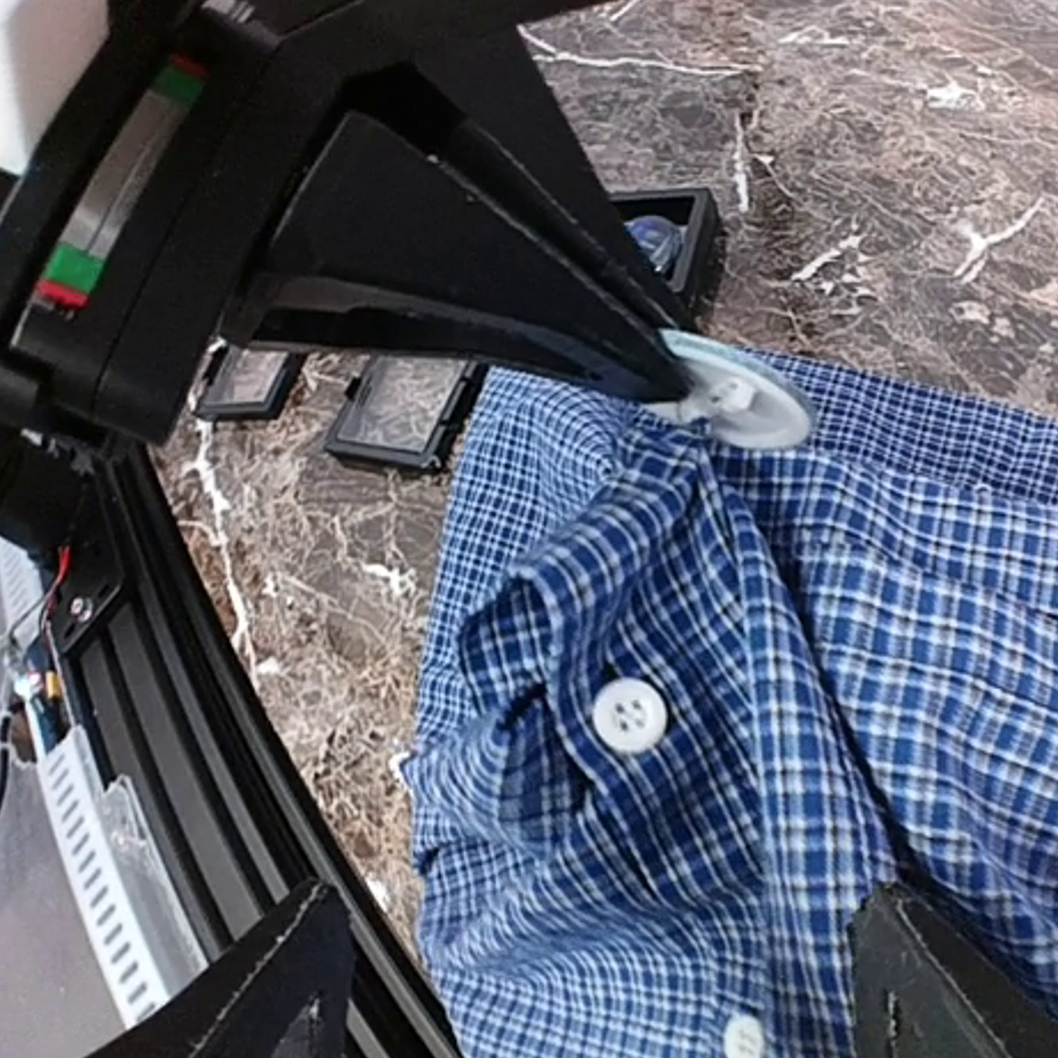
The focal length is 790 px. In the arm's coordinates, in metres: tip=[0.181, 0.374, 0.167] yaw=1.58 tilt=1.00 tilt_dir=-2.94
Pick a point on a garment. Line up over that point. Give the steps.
Garment: at (974, 652)
Going straight down, the gripper lands at: (694, 930)
Gap right in the image ~ 0.057 m
Gap up in the image ~ 0.041 m
Image right, in the arm's axes = (cos(yaw), sin(yaw)) = (cos(1.58), sin(1.58)) = (-0.009, 1.000)
Image up, in the arm's axes = (-sin(yaw), cos(yaw)) = (-1.000, -0.009)
Move = gap right * image right + gap up * image up = 0.057 * (-0.009, 1.000) + 0.041 * (-1.000, -0.009) = (-0.042, 0.057) m
New position = tip + move = (0.181, 0.374) + (-0.042, 0.057) = (0.139, 0.431) m
Length of the move = sqrt((-0.042)**2 + 0.057**2) = 0.071 m
Already lined up (within 0.02 m)? 0.071 >= 0.02, so no
